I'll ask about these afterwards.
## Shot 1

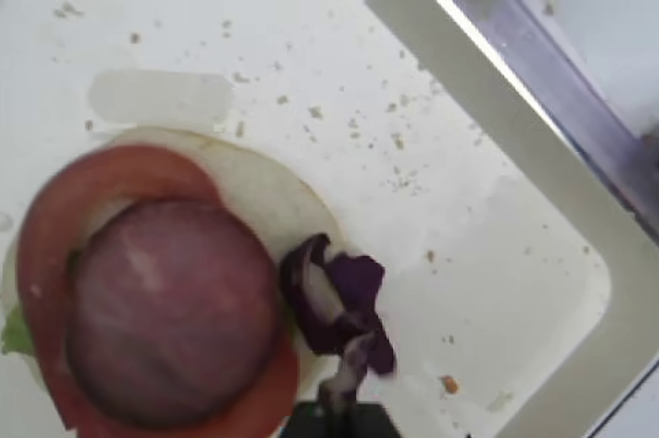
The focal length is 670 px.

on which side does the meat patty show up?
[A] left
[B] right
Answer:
[A] left
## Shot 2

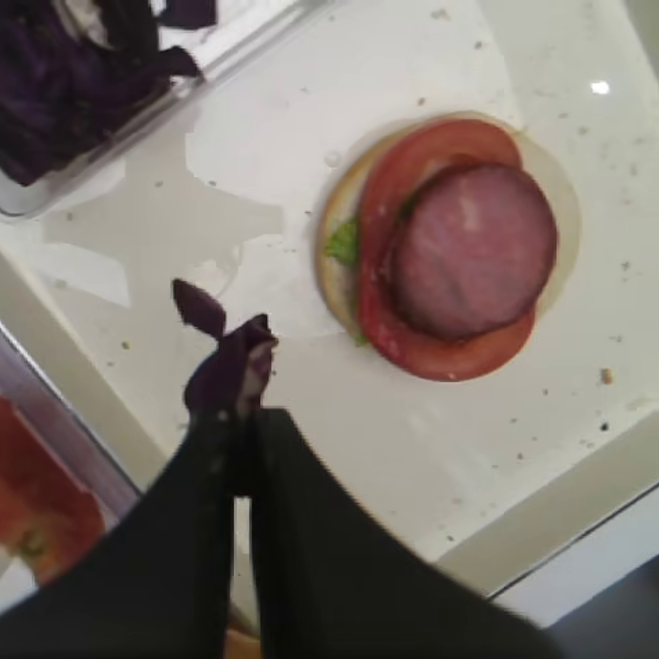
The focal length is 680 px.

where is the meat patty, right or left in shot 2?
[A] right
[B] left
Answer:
[A] right
